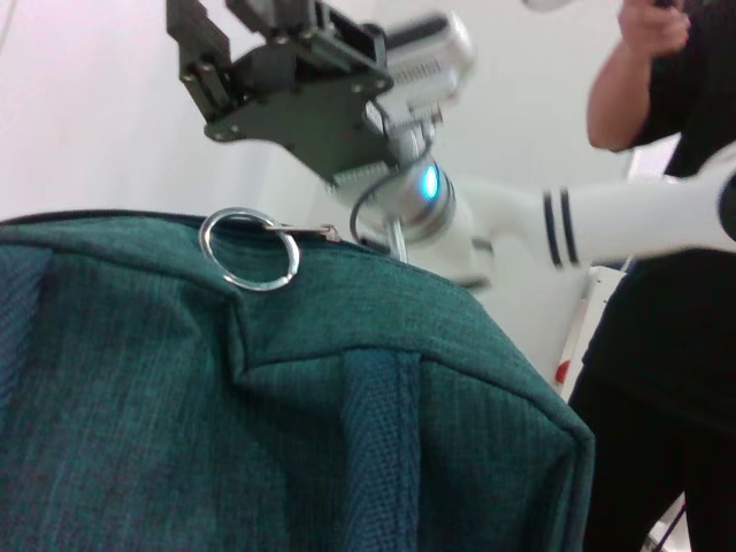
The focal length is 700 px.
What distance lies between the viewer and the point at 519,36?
1480 mm

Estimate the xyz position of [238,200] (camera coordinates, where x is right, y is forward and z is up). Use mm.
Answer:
(-197, 1125, 127)

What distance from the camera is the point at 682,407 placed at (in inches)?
31.28

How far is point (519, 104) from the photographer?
149.0 centimetres

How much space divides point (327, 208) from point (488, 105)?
407mm

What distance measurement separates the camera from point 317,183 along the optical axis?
152.8 cm

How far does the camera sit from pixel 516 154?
4.909 ft

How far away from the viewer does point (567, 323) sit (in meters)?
1.509

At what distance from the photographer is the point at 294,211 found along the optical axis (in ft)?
4.695

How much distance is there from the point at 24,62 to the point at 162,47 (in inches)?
8.30

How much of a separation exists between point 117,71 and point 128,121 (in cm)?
6.1

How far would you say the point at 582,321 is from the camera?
148.0 cm

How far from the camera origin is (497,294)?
59.61 inches

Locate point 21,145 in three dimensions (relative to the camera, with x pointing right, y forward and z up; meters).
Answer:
(-0.296, 0.617, 0.117)

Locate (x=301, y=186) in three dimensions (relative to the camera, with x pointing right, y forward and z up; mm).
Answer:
(-121, 1426, 189)

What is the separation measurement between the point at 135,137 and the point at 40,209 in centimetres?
15.3

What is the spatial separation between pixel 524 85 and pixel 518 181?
200 mm

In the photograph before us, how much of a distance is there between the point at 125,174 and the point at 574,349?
102.8 cm
